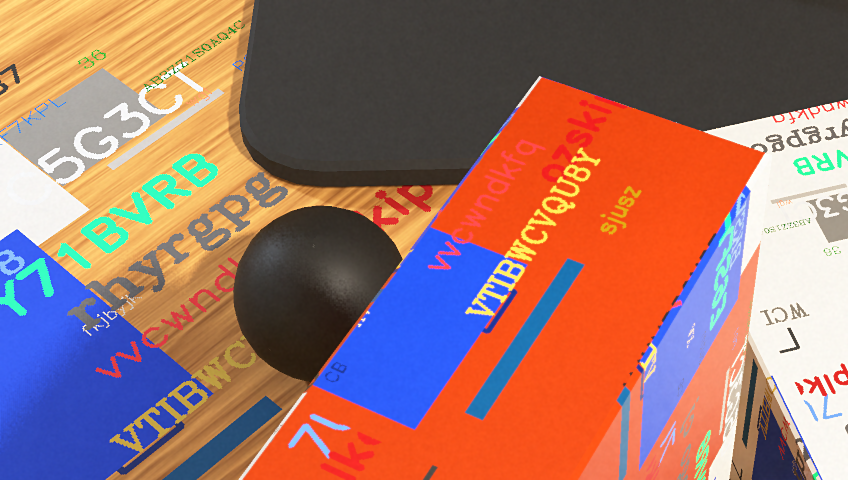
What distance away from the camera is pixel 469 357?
21.9 cm

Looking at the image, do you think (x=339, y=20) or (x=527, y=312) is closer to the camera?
(x=527, y=312)

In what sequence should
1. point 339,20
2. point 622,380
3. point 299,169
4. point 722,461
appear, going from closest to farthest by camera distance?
point 622,380 → point 722,461 → point 299,169 → point 339,20

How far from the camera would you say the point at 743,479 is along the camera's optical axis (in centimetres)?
38.2

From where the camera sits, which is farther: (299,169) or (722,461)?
(299,169)

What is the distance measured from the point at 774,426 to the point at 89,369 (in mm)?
175

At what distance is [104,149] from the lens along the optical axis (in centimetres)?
47.9

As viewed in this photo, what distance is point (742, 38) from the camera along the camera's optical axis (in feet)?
1.569

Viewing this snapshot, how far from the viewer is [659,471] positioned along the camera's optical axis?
248 mm

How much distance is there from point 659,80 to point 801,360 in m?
0.139

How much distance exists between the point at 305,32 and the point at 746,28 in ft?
0.415

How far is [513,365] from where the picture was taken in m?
0.218

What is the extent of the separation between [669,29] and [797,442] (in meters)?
0.177

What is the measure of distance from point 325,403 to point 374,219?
24.0 cm

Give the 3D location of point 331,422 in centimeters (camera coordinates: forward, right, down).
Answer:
(21.4, -1.2, 2.3)

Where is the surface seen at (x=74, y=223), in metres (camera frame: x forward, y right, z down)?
(0.460, -0.095, -0.004)

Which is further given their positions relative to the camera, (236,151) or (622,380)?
(236,151)

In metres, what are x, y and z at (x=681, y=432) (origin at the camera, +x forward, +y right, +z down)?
(0.252, 0.038, 0.029)

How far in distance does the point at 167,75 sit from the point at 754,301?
21.0 cm

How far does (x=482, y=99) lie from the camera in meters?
0.468

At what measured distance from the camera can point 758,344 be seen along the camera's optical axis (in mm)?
352

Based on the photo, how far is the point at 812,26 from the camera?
480 millimetres

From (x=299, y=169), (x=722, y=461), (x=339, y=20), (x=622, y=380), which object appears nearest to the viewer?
(x=622, y=380)
